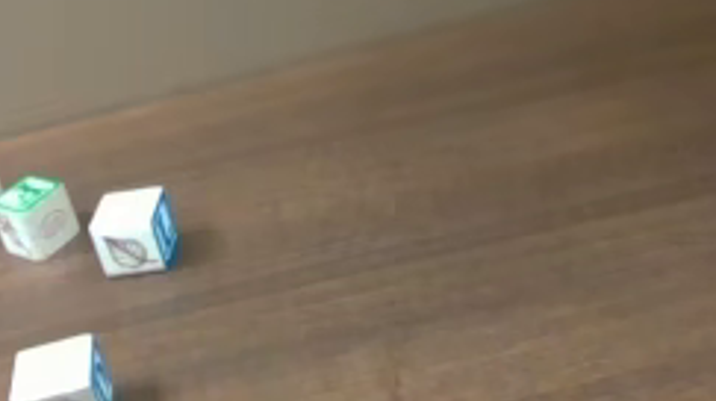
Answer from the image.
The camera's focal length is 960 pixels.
Q1. Does the blue-lettered cube at <134, 222> need to be pushed right or left to be horizontally centred in the photo?
A1. right

Q2. Hey, can you tell me if the blue-lettered cube at <134, 222> is narrower than 7 centimeters? Return a boolean.
A2. true

